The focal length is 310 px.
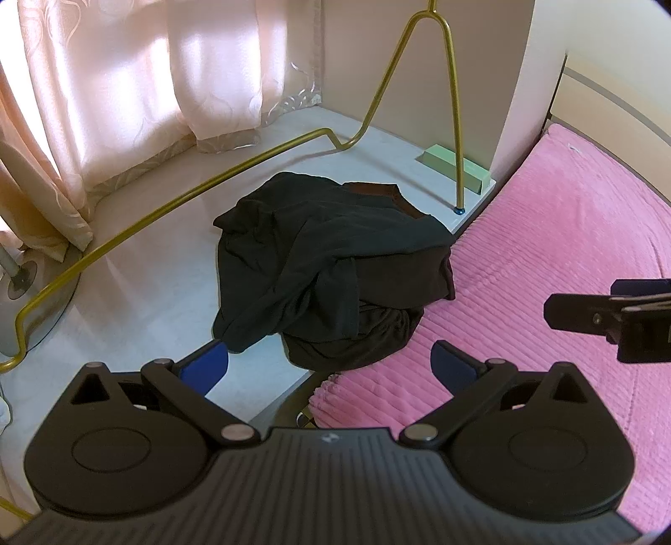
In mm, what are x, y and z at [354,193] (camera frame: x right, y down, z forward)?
(48, -195, 693)

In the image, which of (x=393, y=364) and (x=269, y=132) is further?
(x=269, y=132)

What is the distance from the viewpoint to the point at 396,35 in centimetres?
70.3

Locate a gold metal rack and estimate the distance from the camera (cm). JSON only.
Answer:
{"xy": [455, 126], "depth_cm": 62.8}

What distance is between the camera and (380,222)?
1.910ft

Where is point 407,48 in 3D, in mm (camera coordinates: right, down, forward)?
(218, -678, 714)

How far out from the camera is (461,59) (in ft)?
2.09

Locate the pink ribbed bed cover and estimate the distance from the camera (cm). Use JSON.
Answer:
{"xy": [545, 252], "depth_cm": 67.1}

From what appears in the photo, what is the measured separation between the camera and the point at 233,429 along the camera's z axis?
0.207 ft

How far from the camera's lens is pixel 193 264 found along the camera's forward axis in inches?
25.08

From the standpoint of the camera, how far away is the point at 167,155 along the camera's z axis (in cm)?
83.1

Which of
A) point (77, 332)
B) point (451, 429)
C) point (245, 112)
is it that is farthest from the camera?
point (245, 112)

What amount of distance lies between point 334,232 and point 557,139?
4.576ft

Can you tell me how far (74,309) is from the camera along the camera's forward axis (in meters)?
0.55

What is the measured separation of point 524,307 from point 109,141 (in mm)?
1086

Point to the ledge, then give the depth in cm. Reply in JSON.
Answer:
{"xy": [139, 302], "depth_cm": 57.7}

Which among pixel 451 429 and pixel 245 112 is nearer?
pixel 451 429

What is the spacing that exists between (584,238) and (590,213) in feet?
0.63

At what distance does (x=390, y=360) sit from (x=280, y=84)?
90.9cm

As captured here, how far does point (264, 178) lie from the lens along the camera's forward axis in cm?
80.6
